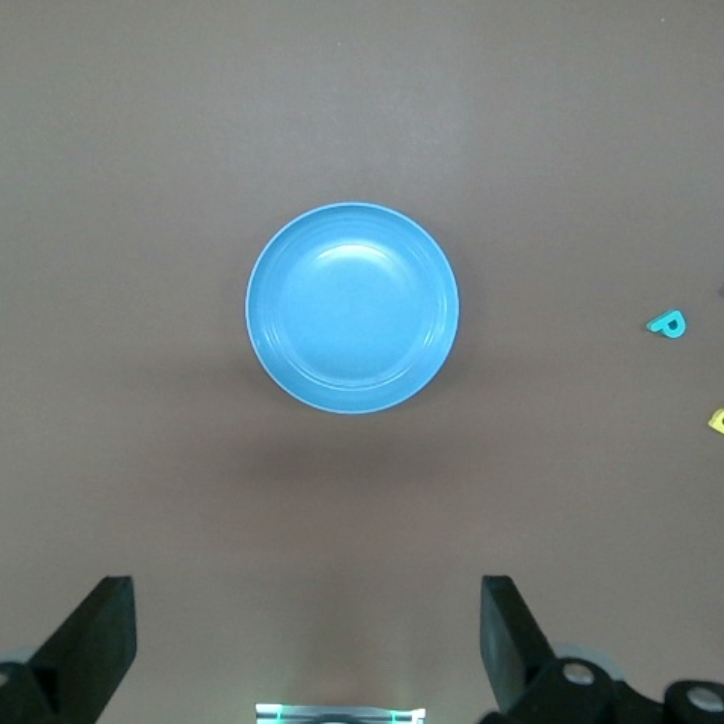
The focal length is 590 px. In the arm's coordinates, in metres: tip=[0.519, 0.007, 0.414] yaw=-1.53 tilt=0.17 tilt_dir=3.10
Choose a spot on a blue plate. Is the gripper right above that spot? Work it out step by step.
Blue plate: at (350, 306)
Where the gripper would land: (341, 322)
Offset right in the image ≈ 0.010 m
Offset up in the image ≈ 0.015 m
Image right, in the arm's axes = (cos(yaw), sin(yaw)) = (cos(-1.53), sin(-1.53)) = (0.041, -0.999)
Image up, in the arm's axes = (-sin(yaw), cos(yaw)) = (0.999, 0.041)
Move = offset right × image right + offset up × image up = 0.010 × (0.041, -0.999) + 0.015 × (0.999, 0.041) = (0.015, -0.009) m
Target = tip + move = (0.519, 0.007) + (0.015, -0.009) = (0.534, -0.002) m
Length of the move = √(0.015² + (-0.009)²) = 0.017 m
Lined up (within 0.02 m)? 0.017 < 0.02, so yes
